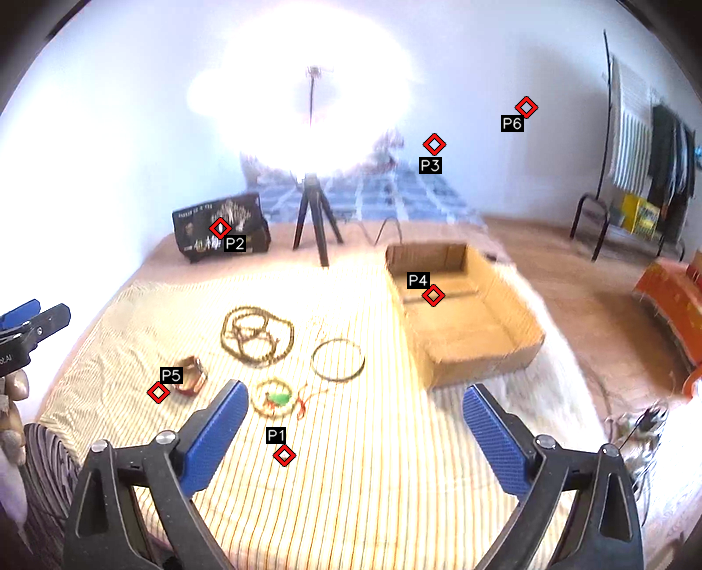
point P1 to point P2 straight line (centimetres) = 50.0
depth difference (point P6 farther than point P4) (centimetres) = 70.9
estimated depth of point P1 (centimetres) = 24.7
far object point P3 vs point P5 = point P3
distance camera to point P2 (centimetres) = 54.4
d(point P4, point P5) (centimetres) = 45.5
